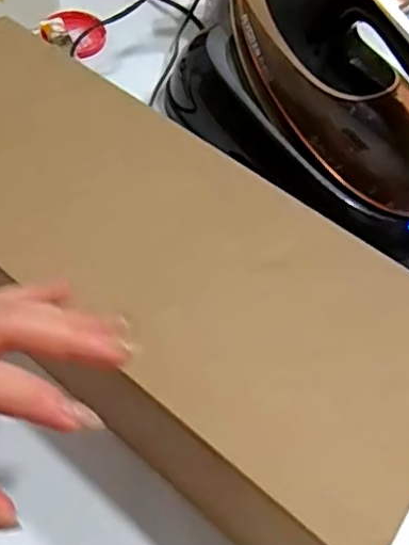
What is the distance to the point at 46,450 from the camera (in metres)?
0.432

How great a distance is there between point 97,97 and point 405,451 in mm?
303

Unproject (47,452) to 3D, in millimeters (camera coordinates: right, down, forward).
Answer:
(-106, 119, 432)

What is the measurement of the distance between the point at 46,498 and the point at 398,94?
0.391 metres

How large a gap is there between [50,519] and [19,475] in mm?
36

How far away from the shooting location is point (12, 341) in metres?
0.257

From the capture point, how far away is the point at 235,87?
0.525 metres

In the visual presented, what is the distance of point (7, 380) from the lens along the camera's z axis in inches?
9.57

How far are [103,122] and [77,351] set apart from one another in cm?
24.5

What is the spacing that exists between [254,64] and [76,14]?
28.0 cm

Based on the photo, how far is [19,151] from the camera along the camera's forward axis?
1.517 feet

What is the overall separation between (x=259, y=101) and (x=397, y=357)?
246mm

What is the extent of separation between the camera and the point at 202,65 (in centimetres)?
58.1

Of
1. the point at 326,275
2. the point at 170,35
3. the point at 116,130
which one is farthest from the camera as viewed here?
the point at 170,35

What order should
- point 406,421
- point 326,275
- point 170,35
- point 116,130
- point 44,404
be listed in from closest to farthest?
point 44,404, point 406,421, point 326,275, point 116,130, point 170,35

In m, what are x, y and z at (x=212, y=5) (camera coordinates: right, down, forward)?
(0.010, -0.300, 0.674)

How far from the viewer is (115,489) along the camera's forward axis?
424 mm

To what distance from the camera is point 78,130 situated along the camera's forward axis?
18.14 inches

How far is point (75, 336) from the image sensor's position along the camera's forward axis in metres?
0.261

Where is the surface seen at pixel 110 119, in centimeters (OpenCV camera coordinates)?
(-7.1, -11.5, 45.8)

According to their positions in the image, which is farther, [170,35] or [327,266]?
[170,35]

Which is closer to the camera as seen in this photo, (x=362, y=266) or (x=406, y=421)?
(x=406, y=421)

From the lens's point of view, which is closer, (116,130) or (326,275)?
(326,275)
